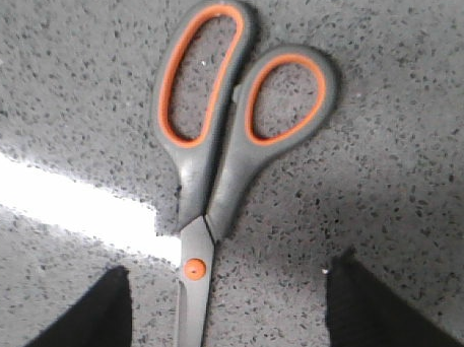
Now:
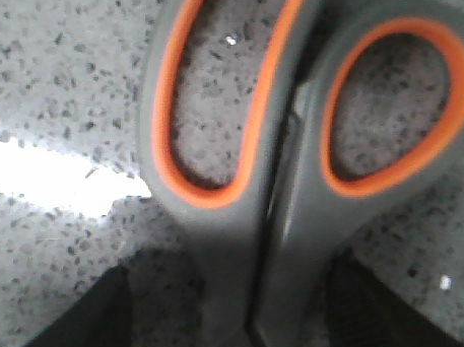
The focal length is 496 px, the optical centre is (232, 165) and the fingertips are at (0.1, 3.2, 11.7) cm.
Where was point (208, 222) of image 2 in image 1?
[185, 155]
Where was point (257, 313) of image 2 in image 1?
[209, 208]
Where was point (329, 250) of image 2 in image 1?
[249, 174]
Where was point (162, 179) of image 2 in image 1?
[162, 130]
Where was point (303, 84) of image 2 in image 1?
[237, 85]
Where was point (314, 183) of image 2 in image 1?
[241, 137]
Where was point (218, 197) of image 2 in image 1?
[191, 143]
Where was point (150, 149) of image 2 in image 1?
[157, 116]
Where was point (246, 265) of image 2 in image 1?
[203, 180]
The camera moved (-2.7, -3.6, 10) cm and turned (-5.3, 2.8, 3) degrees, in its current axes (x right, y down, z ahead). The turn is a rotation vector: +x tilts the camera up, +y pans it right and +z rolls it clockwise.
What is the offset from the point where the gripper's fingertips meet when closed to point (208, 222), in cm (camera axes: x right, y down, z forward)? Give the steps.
Match in image 1: (185, 155)
Lens distortion: small
With the camera's turn undone = (185, 155) rotated by (5.3, -2.8, -3) degrees = (158, 112)
Shift in y = 112 - 222 = -110 px
Pixels from centre = 112 - 165 = -53 px
Depth = (focal length * move down - pixels from centre * move ahead) / shift = (496 * (-3.6) - (-53) * 10) / (-110) = (-1785.6 - (-530)) / (-110) = -1255.6 / (-110) = 11.4 cm
Right of the camera = (x - centre x) * depth / focal length = (208 - 232) * 11.4 / 496 = -0.6 cm
Down from the camera = (y - centre y) * depth / focal length = (222 - 165) * 11.4 / 496 = 1.3 cm
From the fingertips = (right, down, depth) - fingertips = (-0.6, 1.3, 11.4) - (0.1, 3.2, 11.7) = (-0.7, -1.9, -0.3) cm
Is that point where the fingertips would close? no
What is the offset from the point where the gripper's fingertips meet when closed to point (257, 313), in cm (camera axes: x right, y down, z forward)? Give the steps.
Match in image 1: (209, 208)
Lens distortion: small
With the camera's turn undone = (209, 208) rotated by (5.3, -2.8, -3) degrees = (186, 164)
Shift in y = 164 - 313 = -149 px
Pixels from centre = 164 - 165 = -1 px
Depth = (focal length * move down - pixels from centre * move ahead) / shift = (496 * (-3.6) - (-1) * 10) / (-149) = (-1785.6 - (-10)) / (-149) = -1775.6 / (-149) = 11.9 cm
Right of the camera = (x - centre x) * depth / focal length = (257 - 232) * 11.9 / 496 = 0.6 cm
Down from the camera = (y - centre y) * depth / focal length = (313 - 165) * 11.9 / 496 = 3.6 cm
From the fingertips = (right, down, depth) - fingertips = (0.6, 3.6, 11.9) - (0.1, 3.2, 11.7) = (0.5, 0.4, 0.2) cm
Is that point where the fingertips would close? yes
